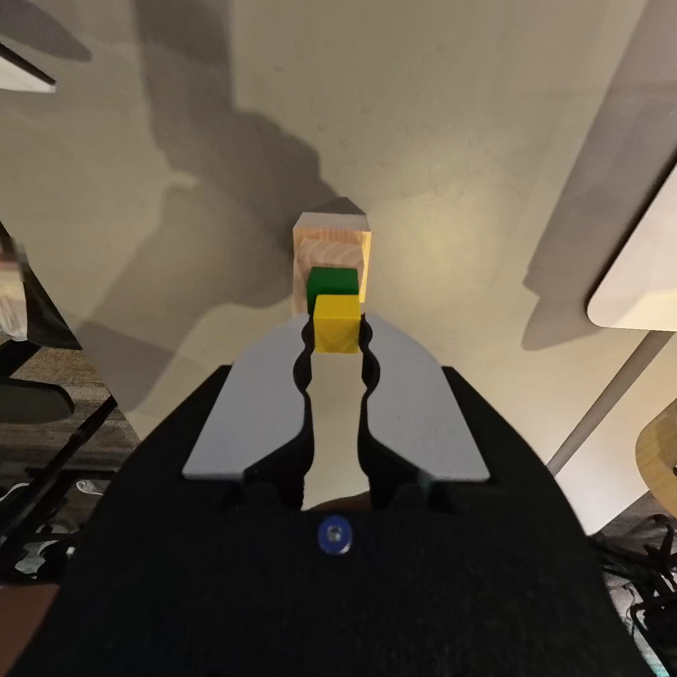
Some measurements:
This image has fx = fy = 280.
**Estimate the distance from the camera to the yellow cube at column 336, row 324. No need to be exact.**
Approximately 0.12 meters.

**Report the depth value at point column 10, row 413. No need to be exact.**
Approximately 0.45 meters.

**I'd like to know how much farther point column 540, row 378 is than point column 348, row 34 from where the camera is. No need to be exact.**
Approximately 0.15 meters.

